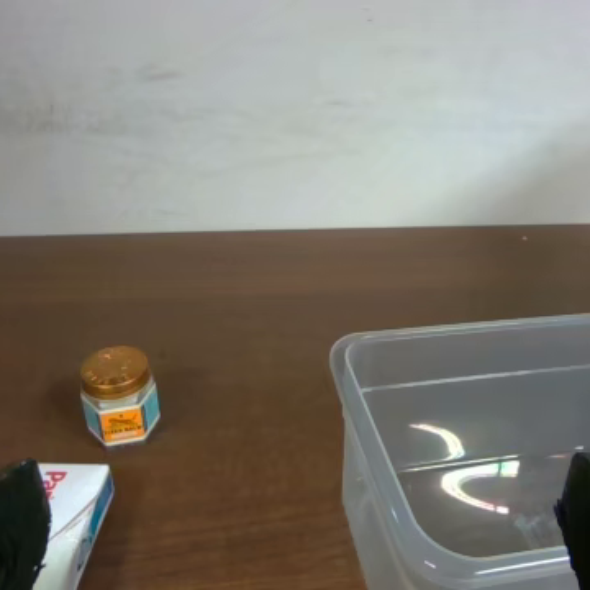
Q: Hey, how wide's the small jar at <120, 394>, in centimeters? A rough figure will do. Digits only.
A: 4
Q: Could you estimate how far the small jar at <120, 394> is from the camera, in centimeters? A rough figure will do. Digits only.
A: 30
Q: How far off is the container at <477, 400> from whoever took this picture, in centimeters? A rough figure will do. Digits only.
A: 30
